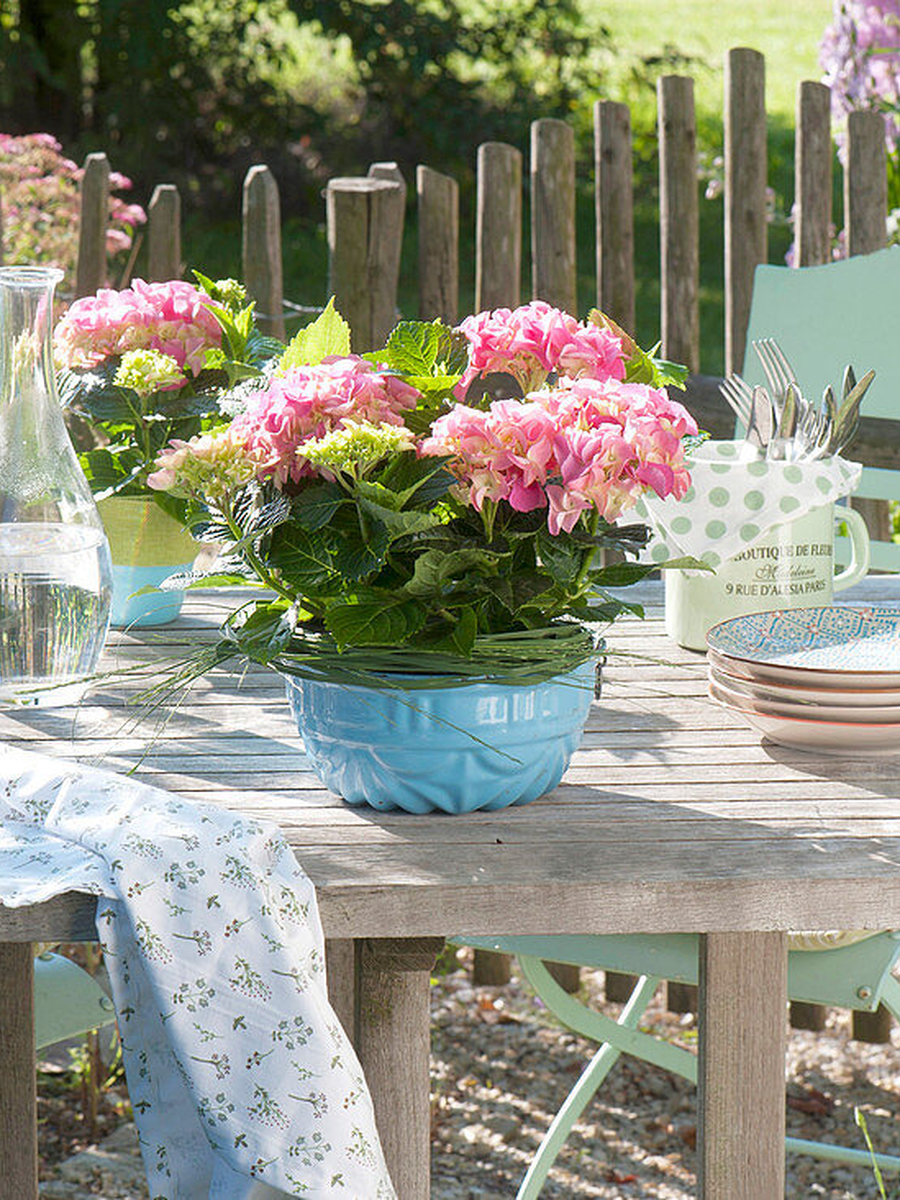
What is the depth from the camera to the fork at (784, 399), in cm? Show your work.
Edge pixels: (773, 339), (789, 460)
Real span parallel to the image plane: about 8.6 cm
Span in pixels = sqrt((789 - 773)^2 + (460 - 339)^2) = 122 px
Focal length: about 4190 px
Depth = focal length * real span / span in pixels = 4190 * 8.6 / 122 = 295.4 cm
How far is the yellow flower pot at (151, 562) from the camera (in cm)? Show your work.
Edge pixels: (142, 498), (142, 626)
Real span parallel to the image plane: about 9.3 cm
Span in pixels = 626 - 498 = 128 px
Depth = focal length * real span / span in pixels = 4190 * 9.3 / 128 = 304.4 cm
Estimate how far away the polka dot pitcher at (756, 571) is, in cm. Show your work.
Edge pixels: (665, 620), (868, 538)
Real span parallel to the image plane: about 15.4 cm
Span in pixels = sqrt((868 - 665)^2 + (620 - 538)^2) = 219 px
Depth = focal length * real span / span in pixels = 4190 * 15.4 / 219 = 294.6 cm
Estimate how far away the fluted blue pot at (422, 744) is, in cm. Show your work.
Edge pixels: (292, 717), (592, 701)
Real span parallel to the image plane: about 18.9 cm
Span in pixels = sqrt((592 - 292)^2 + (717 - 701)^2) = 300 px
Depth = focal length * real span / span in pixels = 4190 * 18.9 / 300 = 264.0 cm
